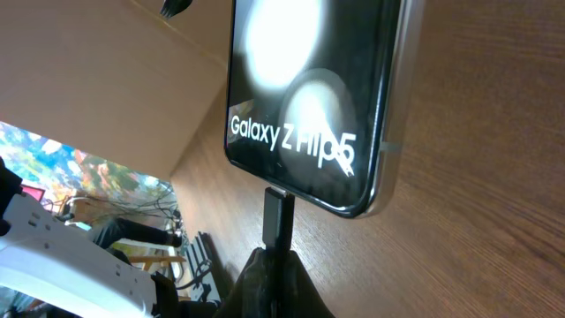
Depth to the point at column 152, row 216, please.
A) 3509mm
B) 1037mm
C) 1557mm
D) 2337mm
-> D) 2337mm
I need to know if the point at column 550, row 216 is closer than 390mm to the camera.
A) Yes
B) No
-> A) Yes
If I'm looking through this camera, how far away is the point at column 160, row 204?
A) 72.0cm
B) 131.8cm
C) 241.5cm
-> C) 241.5cm
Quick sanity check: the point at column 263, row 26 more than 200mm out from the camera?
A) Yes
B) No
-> B) No
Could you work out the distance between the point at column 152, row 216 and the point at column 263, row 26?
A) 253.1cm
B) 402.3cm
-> A) 253.1cm
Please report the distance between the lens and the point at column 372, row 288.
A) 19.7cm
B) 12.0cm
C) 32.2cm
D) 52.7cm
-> C) 32.2cm
